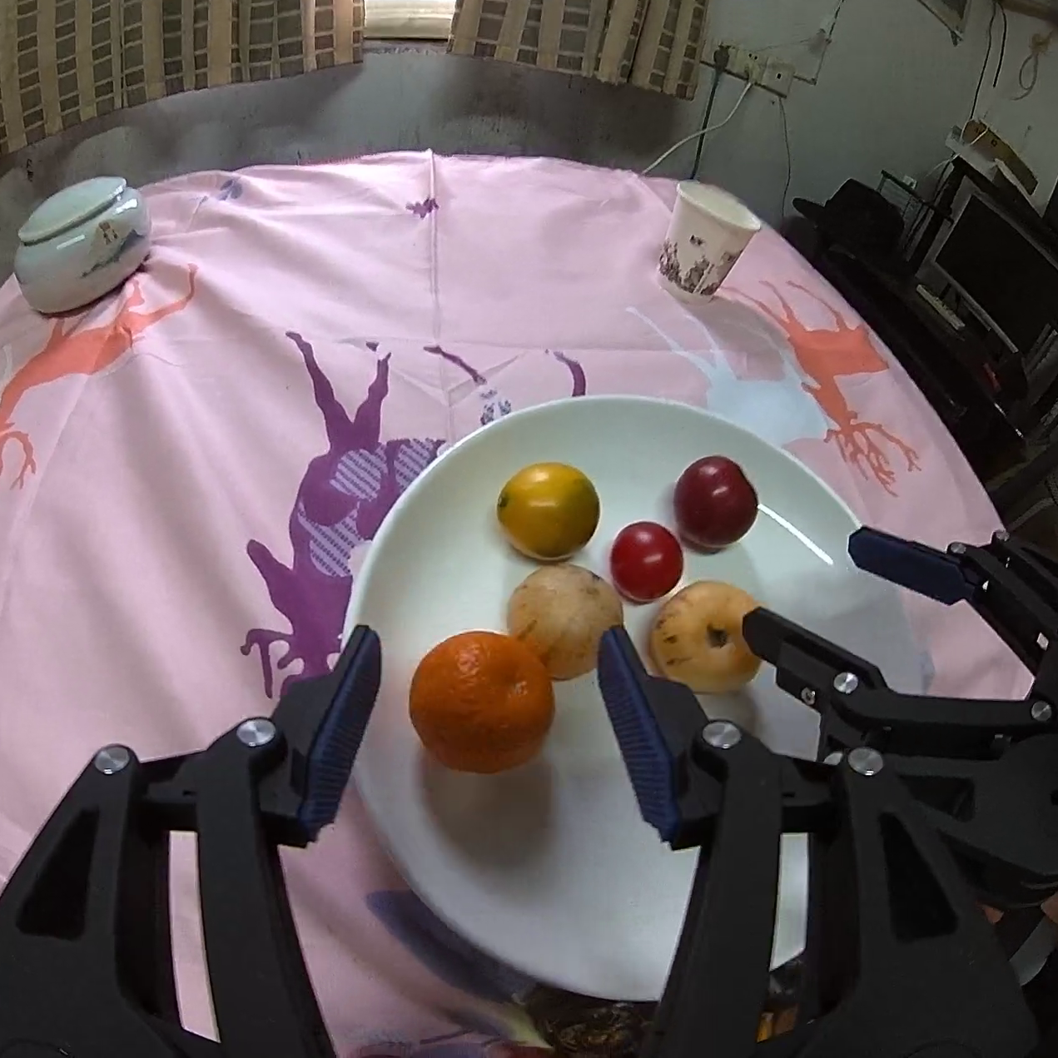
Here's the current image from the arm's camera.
the yellow fruit at pixel 549,504 breadth	39 millimeters.
depth at the tomato at pixel 646,552	195 millimeters.
the white plate or the yellow fruit at pixel 549,504 farther away	The yellow fruit.
